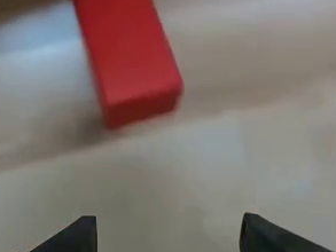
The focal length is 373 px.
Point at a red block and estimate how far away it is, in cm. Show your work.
Location: (124, 39)
Edge pixels: (87, 46), (161, 25)
Span in pixels = sqrt((161 - 87)^2 + (46 - 25)^2) = 77 px
Physical span ≈ 2.9 cm
Distance from the camera = focal length * physical span / span in pixels = 373 * 2.9 / 77 = 14.0 cm
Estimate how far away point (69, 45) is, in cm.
15.0
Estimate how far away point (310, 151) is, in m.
0.18
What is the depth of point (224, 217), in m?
0.17
